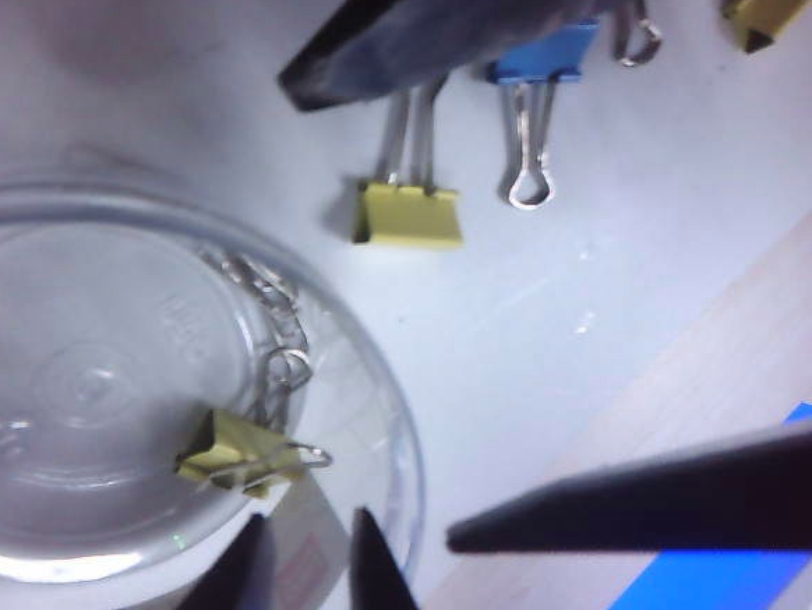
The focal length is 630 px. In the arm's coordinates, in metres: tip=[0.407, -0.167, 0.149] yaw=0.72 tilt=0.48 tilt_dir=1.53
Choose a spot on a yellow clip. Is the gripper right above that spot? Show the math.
Yellow clip: pixel (233, 452)
Spot straight below the gripper: (250, 389)
Error right in the image ~ -0.006 m
Error up in the image ~ -0.010 m
Image right, in the arm's axes = (cos(yaw), sin(yaw)) = (cos(0.72), sin(0.72)) = (0.752, 0.659)
Image up, in the arm's axes = (-sin(yaw), cos(yaw)) = (-0.659, 0.752)
Move = error right * image right + error up * image up = -0.006 * (0.752, 0.659) + (-0.010) * (-0.659, 0.752) = (0.002, -0.011) m
Target = tip + move = (0.407, -0.167) + (0.002, -0.011) = (0.409, -0.178) m
Distance to move = sqrt(0.002**2 + (-0.011)**2) = 0.011 m
Lined up (within 0.02 m)? 0.011 < 0.02, so yes
